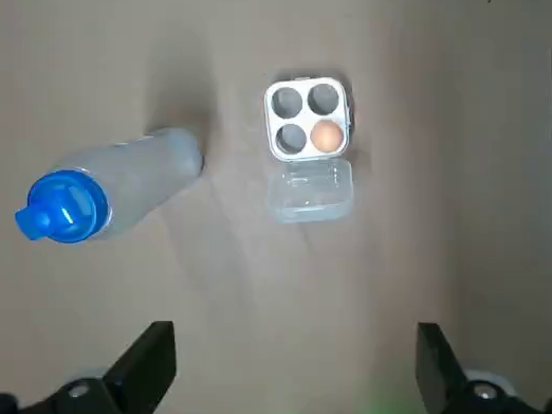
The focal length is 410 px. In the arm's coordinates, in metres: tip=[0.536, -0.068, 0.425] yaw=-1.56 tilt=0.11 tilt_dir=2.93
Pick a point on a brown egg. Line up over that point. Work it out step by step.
Brown egg: at (326, 133)
Going straight down, the gripper lands at: (325, 165)
Offset right in the image ≈ 0.001 m
Offset up in the image ≈ 0.043 m
Image right, in the arm's axes = (cos(yaw), sin(yaw)) = (cos(-1.56), sin(-1.56)) = (0.011, -1.000)
Image up, in the arm's axes = (-sin(yaw), cos(yaw)) = (1.000, 0.011)
Move = offset right * image right + offset up * image up = 0.001 * (0.011, -1.000) + 0.043 * (1.000, 0.011) = (0.043, -0.001) m
Target = tip + move = (0.536, -0.068) + (0.043, -0.001) = (0.579, -0.069) m
Length of the move = sqrt(0.043^2 + (-0.001)^2) = 0.043 m
Lined up before the move (within 0.02 m)? 0.043 >= 0.02, so no
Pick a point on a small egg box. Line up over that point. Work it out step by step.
Small egg box: at (298, 104)
Going straight down, the gripper lands at: (325, 165)
Offset right in the image ≈ -0.034 m
Offset up in the image ≈ 0.078 m
Image right, in the arm's axes = (cos(yaw), sin(yaw)) = (cos(-1.56), sin(-1.56)) = (0.011, -1.000)
Image up, in the arm's axes = (-sin(yaw), cos(yaw)) = (1.000, 0.011)
Move = offset right * image right + offset up * image up = -0.034 * (0.011, -1.000) + 0.078 * (1.000, 0.011) = (0.078, 0.035) m
Target = tip + move = (0.536, -0.068) + (0.078, 0.035) = (0.614, -0.033) m
Length of the move = sqrt(0.078^2 + 0.035^2) = 0.085 m
Lined up before the move (within 0.02 m)? 0.085 >= 0.02, so no
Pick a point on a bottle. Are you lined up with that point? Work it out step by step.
Bottle: at (100, 190)
Going straight down, the gripper lands at: (325, 165)
Offset right in the image ≈ -0.192 m
Offset up in the image ≈ 0.009 m, ignoring height (the point only appears below the landing spot because of the viewpoint)
Image right, in the arm's axes = (cos(yaw), sin(yaw)) = (cos(-1.56), sin(-1.56)) = (0.011, -1.000)
Image up, in the arm's axes = (-sin(yaw), cos(yaw)) = (1.000, 0.011)
Move = offset right * image right + offset up * image up = -0.192 * (0.011, -1.000) + 0.009 * (1.000, 0.011) = (0.007, 0.192) m
Target = tip + move = (0.536, -0.068) + (0.007, 0.192) = (0.543, 0.124) m
Length of the move = sqrt(0.007^2 + 0.192^2) = 0.192 m
Lined up (within 0.02 m)? 0.192 >= 0.02, so no
